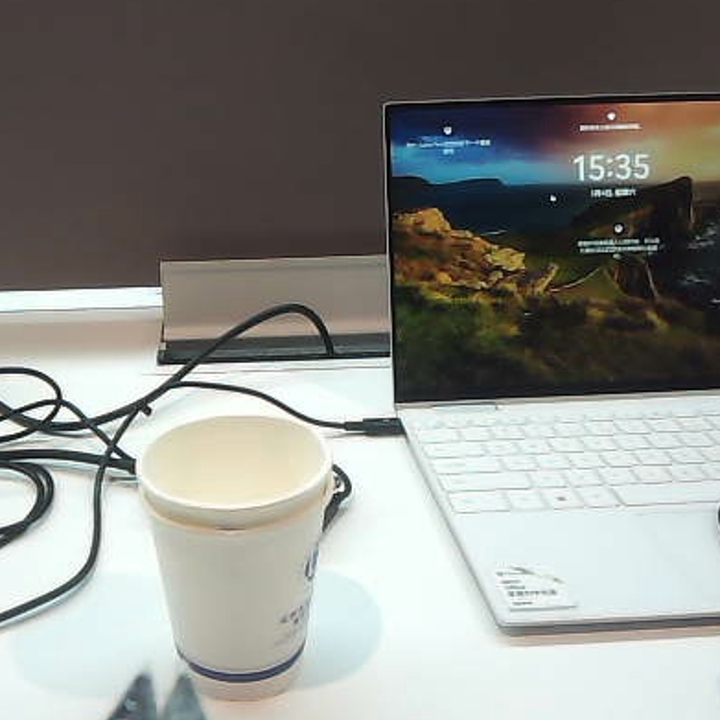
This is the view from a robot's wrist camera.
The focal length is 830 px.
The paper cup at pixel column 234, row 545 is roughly 6cm across.
